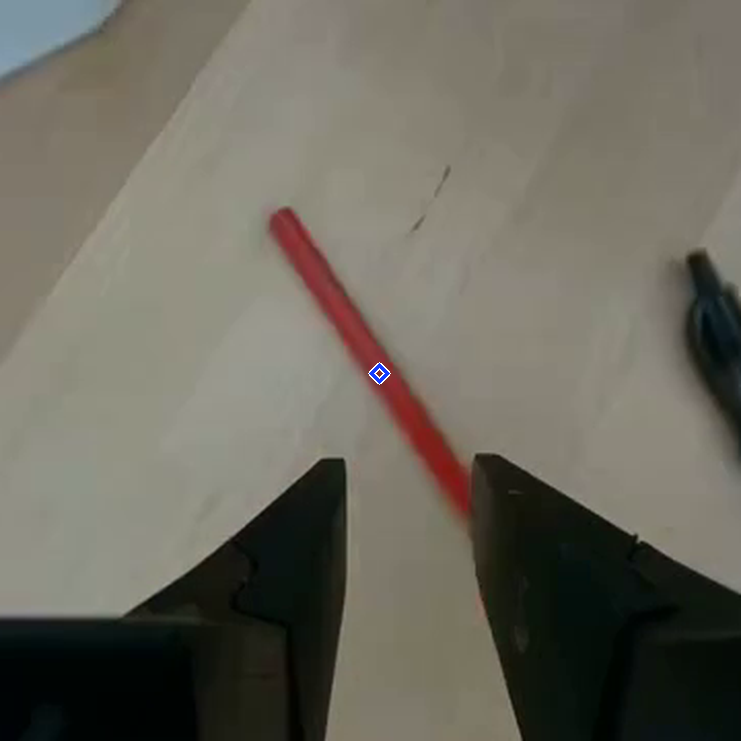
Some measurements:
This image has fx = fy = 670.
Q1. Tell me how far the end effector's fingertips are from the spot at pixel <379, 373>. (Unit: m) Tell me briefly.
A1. 0.068 m away.

